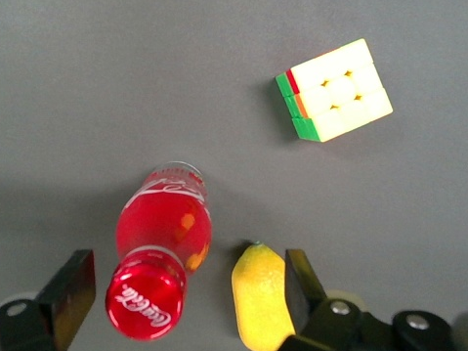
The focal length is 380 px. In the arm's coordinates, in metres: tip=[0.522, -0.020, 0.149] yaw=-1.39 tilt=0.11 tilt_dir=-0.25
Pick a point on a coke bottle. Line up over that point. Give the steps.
Coke bottle: at (160, 252)
Where the gripper would land: (185, 260)
Offset right in the picture ≈ -0.009 m
Offset up in the picture ≈ 0.009 m
Picture right, in the arm's axes = (cos(yaw), sin(yaw)) = (cos(-1.39), sin(-1.39)) = (0.180, -0.984)
Picture up, in the arm's axes = (-sin(yaw), cos(yaw)) = (0.984, 0.180)
Move = offset right × picture right + offset up × picture up = -0.009 × (0.180, -0.984) + 0.009 × (0.984, 0.180) = (0.007, 0.010) m
New position = tip + move = (0.522, -0.020) + (0.007, 0.010) = (0.529, -0.010) m
Distance to move = √(0.007² + 0.010²) = 0.012 m
Lined up already (within 0.02 m)? 0.012 < 0.02, so yes
